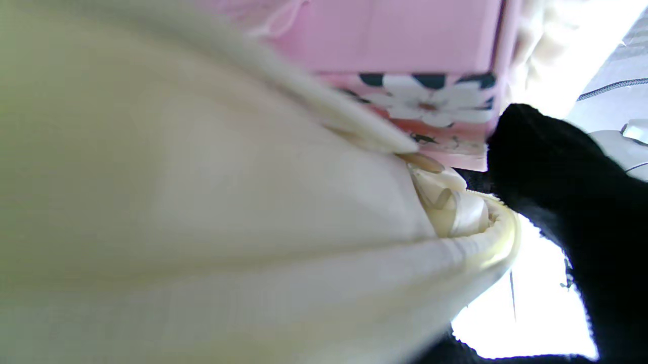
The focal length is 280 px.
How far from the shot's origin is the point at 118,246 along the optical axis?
54 millimetres

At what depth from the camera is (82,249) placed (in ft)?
0.17

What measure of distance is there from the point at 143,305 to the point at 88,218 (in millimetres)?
20

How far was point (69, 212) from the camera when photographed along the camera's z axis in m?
0.05

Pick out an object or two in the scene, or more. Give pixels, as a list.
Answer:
- pink flowered box (405, 56)

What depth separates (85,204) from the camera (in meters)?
0.05

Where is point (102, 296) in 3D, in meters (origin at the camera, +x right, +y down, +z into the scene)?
(-0.042, 0.021, 0.051)

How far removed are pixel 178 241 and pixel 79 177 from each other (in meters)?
0.02

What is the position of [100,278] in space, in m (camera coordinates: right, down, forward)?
(-0.043, 0.019, 0.052)

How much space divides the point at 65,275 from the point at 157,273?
0.048ft

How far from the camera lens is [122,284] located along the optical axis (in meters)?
0.05

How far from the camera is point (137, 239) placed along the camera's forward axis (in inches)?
2.19

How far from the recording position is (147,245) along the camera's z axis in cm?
5.6

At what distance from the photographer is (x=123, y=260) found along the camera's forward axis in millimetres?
54
